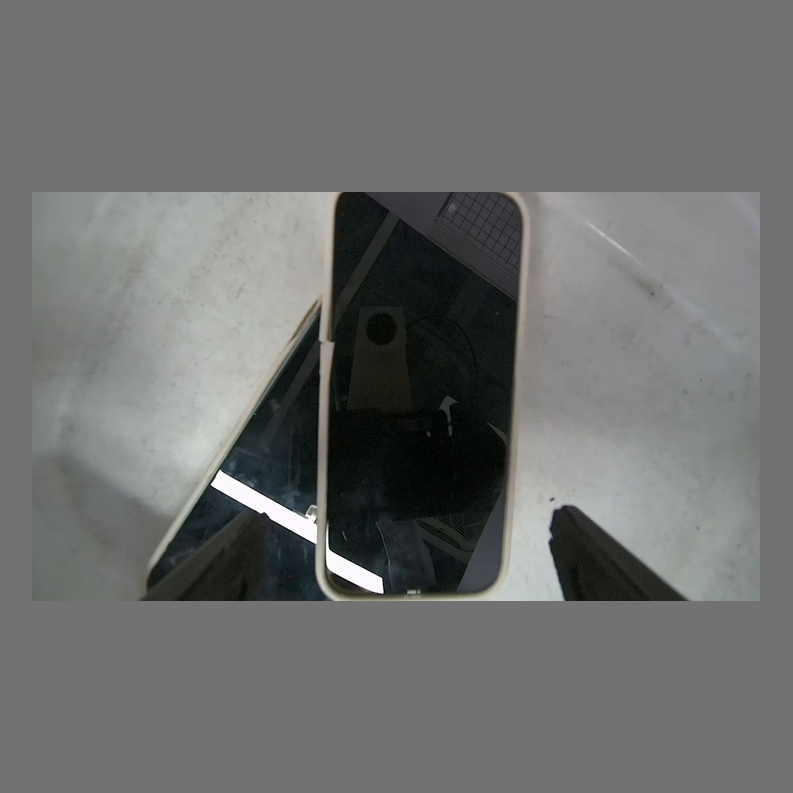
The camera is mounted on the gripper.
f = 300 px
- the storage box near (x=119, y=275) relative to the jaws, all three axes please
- Getting the fingertips onto the storage box near (x=119, y=275) requires moving 11.9 centimeters to the left, 5.9 centimeters up and 6.1 centimeters forward.
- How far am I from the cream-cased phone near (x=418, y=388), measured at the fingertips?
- From the fingertips, the distance to the cream-cased phone near (x=418, y=388) comes to 4.9 centimeters.
